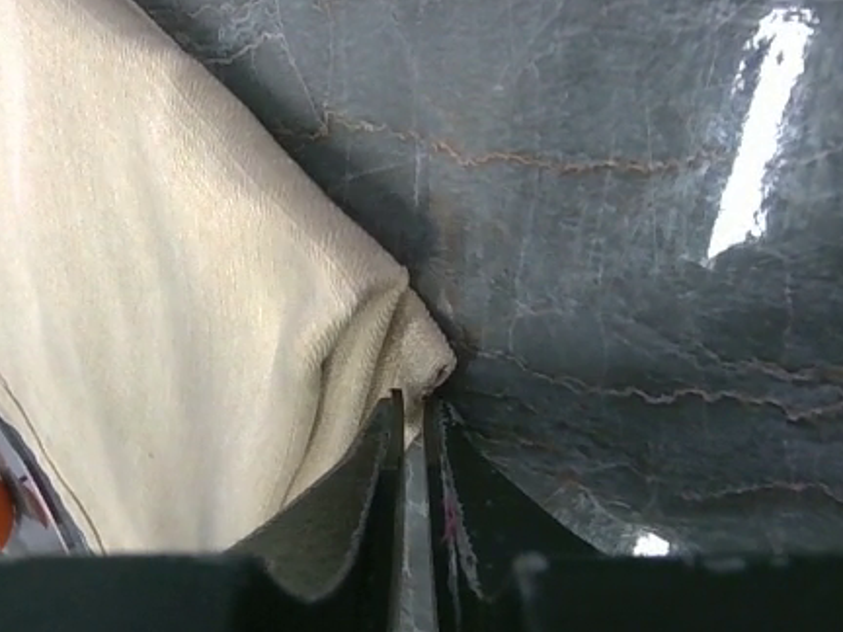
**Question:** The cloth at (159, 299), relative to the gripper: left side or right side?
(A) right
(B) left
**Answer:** B

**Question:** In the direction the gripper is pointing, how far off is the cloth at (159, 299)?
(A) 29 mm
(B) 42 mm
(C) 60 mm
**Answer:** C

